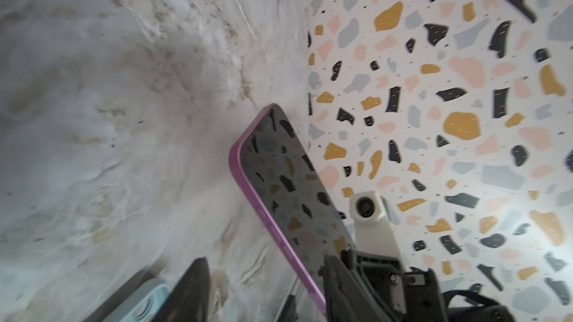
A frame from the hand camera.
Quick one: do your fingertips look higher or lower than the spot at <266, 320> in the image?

higher

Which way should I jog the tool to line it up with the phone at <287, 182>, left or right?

right

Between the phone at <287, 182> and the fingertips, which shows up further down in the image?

the fingertips

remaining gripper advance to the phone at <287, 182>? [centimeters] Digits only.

6.3

